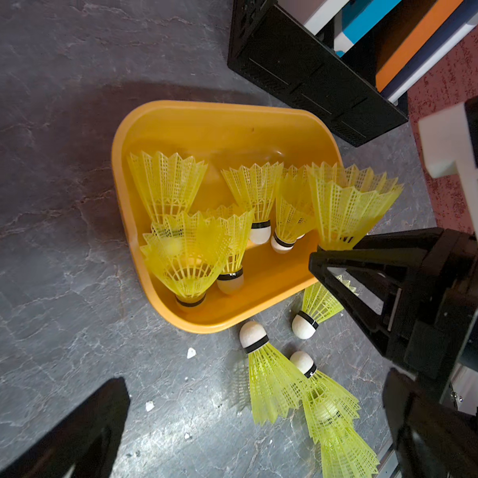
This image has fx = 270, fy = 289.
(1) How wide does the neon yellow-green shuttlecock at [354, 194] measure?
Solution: 0.054 m
